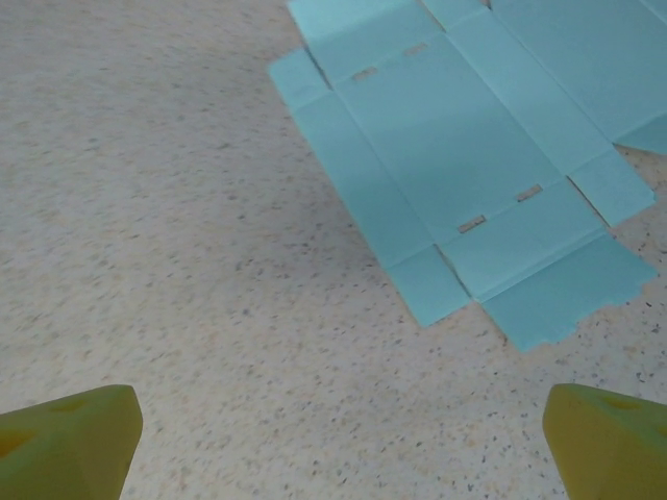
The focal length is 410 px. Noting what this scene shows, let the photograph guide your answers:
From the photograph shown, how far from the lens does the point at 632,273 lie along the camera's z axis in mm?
249

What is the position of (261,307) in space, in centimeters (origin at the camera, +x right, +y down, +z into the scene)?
(-4.8, 3.5, 26.6)

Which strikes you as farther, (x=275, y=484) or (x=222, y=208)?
(x=222, y=208)

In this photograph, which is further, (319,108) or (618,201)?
(319,108)

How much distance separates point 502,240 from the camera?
265mm

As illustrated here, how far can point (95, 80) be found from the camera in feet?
1.11

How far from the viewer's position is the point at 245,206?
0.952ft

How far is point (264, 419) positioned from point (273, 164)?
0.571ft

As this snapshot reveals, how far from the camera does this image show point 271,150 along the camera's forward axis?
30.2 cm

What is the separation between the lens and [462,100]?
0.30m

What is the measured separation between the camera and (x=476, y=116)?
295 millimetres

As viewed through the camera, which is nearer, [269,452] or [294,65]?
[269,452]

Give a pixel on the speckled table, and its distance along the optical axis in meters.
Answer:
(210,261), 0.279 meters

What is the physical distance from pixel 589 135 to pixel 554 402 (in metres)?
0.26

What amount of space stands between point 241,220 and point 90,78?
194mm

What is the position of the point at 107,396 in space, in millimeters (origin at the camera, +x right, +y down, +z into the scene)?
(-48, 30, 85)

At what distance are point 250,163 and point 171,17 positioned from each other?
0.17 meters

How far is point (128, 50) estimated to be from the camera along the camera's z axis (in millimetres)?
346
